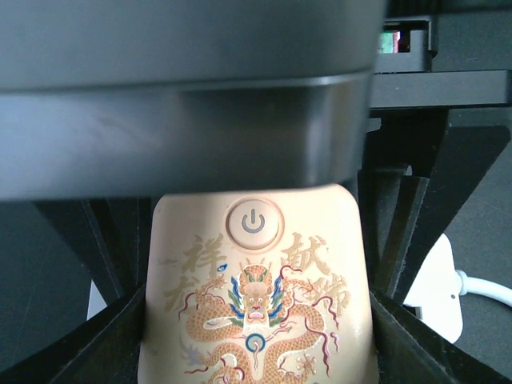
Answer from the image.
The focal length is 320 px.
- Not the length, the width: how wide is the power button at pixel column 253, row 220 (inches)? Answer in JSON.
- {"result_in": 0.5}
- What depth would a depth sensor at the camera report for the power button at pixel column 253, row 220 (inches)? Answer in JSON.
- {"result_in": 3.3}
